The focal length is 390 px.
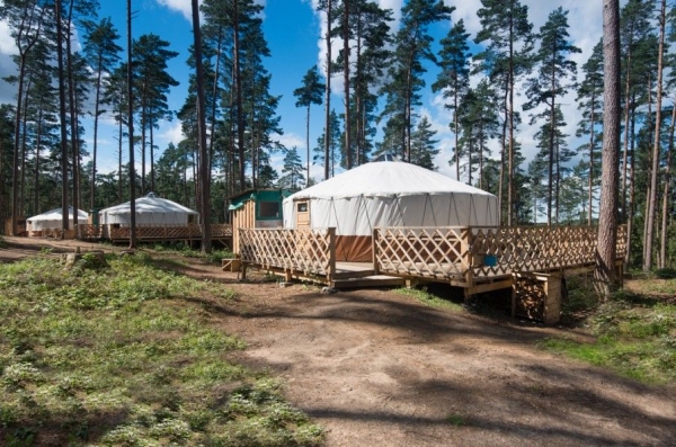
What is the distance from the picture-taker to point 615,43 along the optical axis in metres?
8.50

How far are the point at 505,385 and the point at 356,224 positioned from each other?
8.06 meters

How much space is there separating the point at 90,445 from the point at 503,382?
3.80 meters

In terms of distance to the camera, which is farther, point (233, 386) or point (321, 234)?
point (321, 234)

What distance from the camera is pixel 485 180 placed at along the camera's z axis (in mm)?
46125

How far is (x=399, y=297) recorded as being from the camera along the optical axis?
26.7 feet

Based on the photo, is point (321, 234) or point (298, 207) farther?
point (298, 207)

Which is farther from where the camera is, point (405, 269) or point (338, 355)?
point (405, 269)

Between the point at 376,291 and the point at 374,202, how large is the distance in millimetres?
3688

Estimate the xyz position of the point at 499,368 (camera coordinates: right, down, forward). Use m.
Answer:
(1.90, 1.71, 4.62)

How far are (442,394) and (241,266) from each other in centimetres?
932

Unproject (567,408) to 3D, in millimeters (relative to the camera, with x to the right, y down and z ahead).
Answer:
(2156, 1738, 3697)

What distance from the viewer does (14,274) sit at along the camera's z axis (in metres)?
7.72

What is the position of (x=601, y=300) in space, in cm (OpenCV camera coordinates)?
(590, 172, 881)

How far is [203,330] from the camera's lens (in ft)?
19.6

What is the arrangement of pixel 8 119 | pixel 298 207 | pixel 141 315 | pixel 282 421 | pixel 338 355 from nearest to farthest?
pixel 282 421
pixel 338 355
pixel 141 315
pixel 298 207
pixel 8 119

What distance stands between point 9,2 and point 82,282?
66.9 feet

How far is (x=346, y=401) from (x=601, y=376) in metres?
3.09

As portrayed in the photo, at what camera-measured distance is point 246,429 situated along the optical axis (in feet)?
10.3

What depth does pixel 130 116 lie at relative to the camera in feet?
61.9

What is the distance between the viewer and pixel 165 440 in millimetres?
2924

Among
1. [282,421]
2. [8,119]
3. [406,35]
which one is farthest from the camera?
[8,119]

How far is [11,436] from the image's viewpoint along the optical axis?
9.16ft
